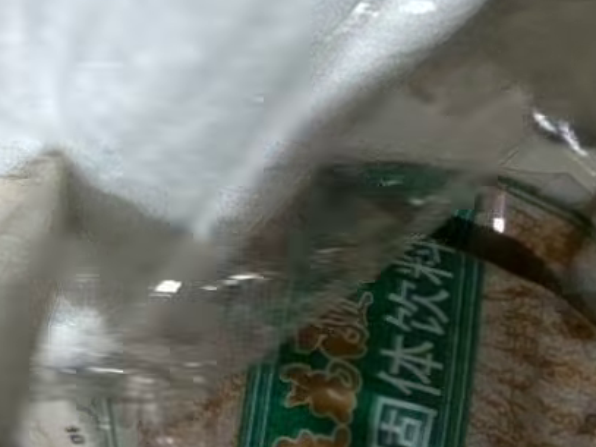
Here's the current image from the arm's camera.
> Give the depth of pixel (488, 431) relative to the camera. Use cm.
Around 29.3 centimeters.
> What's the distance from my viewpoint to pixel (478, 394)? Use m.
Maybe 0.297 meters.
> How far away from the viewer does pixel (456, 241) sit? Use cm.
32.5 centimeters.
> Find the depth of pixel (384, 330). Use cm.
Close to 30.4 centimeters.
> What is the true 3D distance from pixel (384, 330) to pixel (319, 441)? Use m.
Roughly 0.042 meters.
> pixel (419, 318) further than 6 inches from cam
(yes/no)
Yes.
